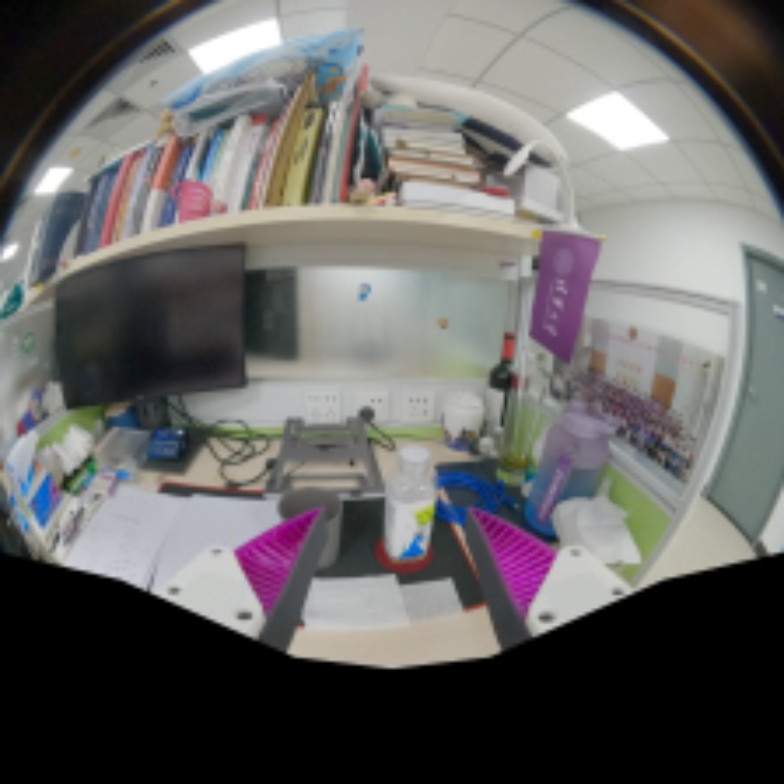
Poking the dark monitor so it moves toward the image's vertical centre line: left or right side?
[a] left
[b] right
[a]
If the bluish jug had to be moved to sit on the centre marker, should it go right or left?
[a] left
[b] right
[a]
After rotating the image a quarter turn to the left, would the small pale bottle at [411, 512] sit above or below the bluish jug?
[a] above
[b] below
[b]
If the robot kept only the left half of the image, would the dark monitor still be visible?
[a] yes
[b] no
[a]
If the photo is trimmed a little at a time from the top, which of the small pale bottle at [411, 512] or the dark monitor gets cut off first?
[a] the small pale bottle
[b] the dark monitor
[b]
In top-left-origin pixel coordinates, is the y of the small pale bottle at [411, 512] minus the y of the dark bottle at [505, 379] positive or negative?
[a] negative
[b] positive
[b]
